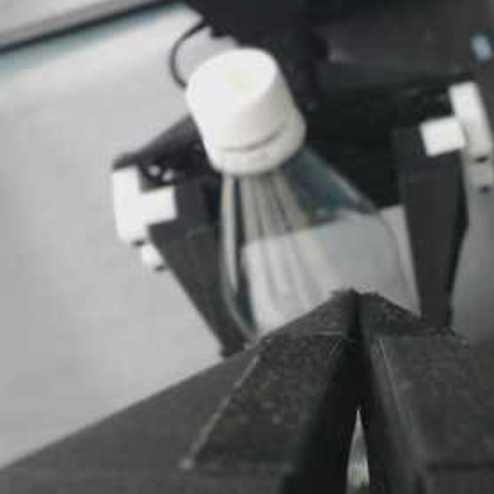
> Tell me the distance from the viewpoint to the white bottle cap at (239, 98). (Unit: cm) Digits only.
36.5
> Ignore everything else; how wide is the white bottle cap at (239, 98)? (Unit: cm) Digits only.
3.2
